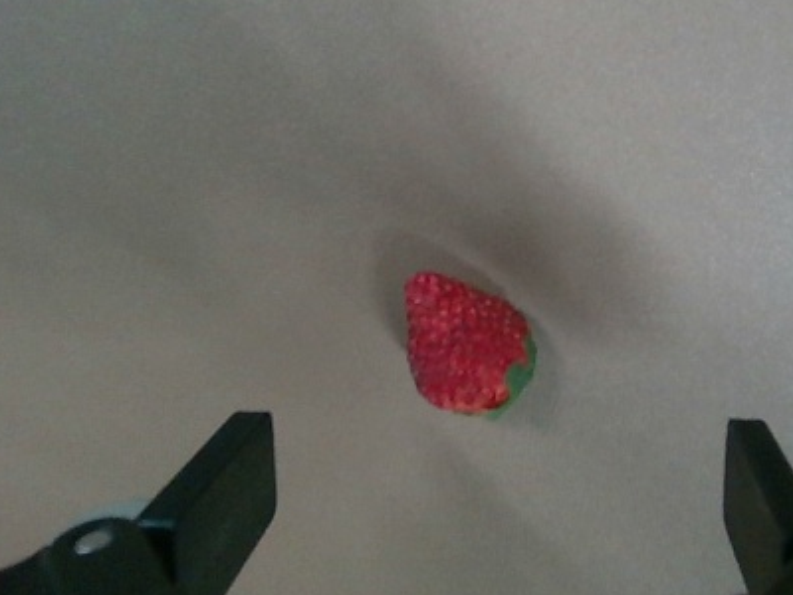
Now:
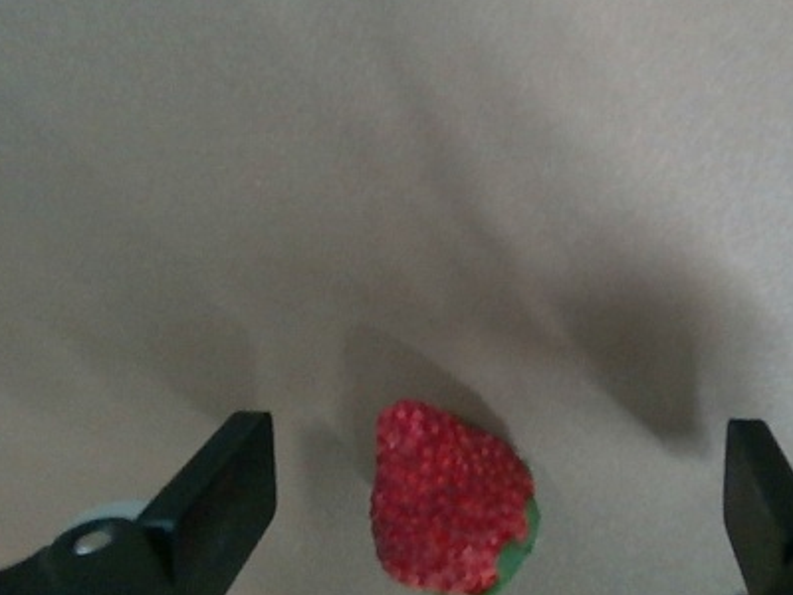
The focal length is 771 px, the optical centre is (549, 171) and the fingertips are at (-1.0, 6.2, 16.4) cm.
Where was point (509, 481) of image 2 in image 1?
[508, 322]
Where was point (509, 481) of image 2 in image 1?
[508, 322]
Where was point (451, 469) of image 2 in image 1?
[463, 313]
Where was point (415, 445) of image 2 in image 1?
[434, 299]
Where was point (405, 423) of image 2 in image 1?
[425, 285]
